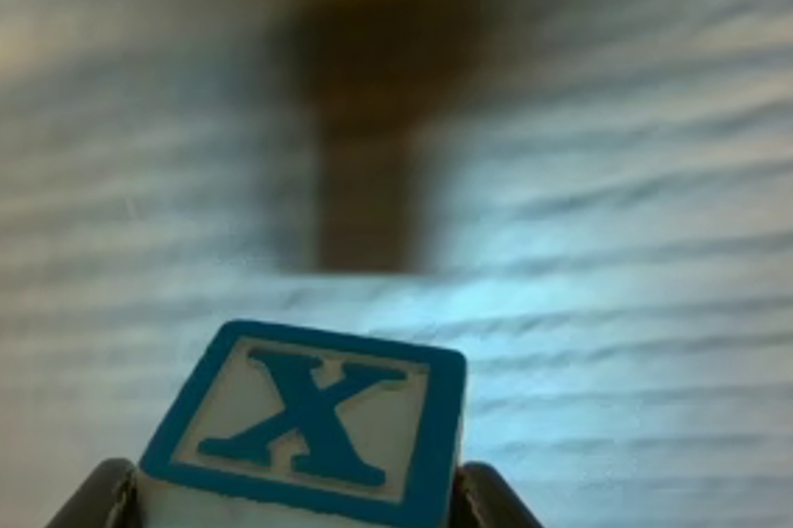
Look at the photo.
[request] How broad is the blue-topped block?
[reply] 28 mm
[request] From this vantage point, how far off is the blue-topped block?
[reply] 87 mm
